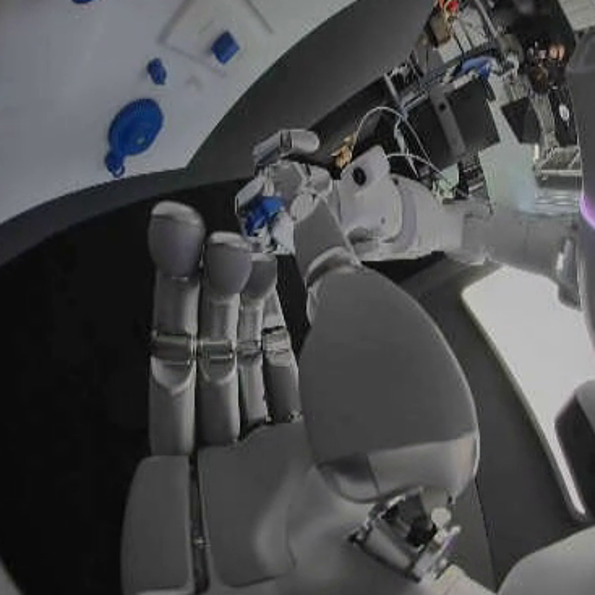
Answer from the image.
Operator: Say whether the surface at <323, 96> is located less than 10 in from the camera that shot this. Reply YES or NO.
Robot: NO
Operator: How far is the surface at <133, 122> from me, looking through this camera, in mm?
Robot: 148 mm
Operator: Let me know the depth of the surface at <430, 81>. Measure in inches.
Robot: 29.2 in
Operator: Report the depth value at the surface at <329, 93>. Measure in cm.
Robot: 44.0 cm
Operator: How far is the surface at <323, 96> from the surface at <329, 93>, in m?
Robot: 0.021 m
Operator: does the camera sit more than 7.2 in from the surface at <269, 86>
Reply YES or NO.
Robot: YES
